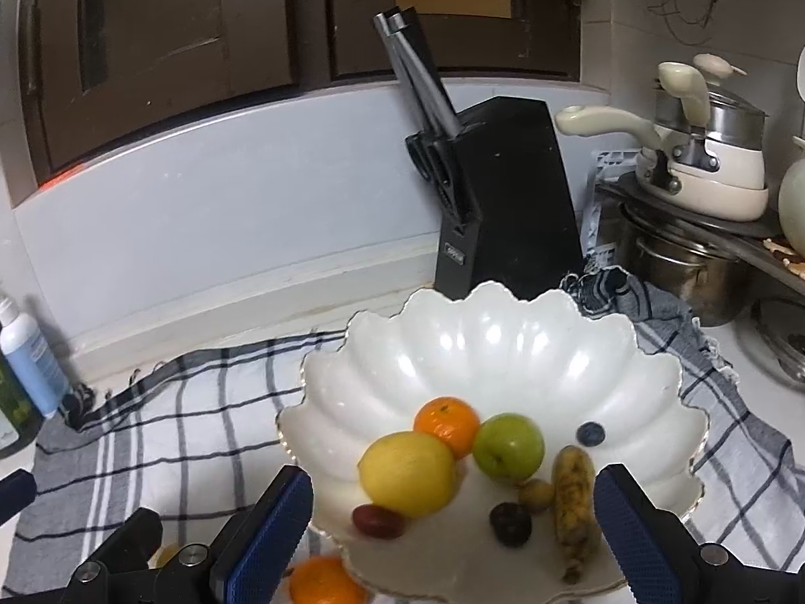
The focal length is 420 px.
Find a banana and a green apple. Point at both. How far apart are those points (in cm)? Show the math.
Banana: at (574, 474), depth ≈ 25.6 cm
Green apple: at (507, 446), depth ≈ 26.1 cm
Offset in the image plane ≈ 4.8 cm
Depth offset = 26.1 - 25.6 = 0.5 cm
Total distance = sqrt(offset in the image plane^2 + depth offset^2) = sqrt(4.8^2 + 0.5^2) = 4.8 cm
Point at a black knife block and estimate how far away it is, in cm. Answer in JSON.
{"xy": [515, 234], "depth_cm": 40.7}
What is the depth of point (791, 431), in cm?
30.7
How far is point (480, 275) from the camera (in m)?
0.420
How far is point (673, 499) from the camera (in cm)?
21.0
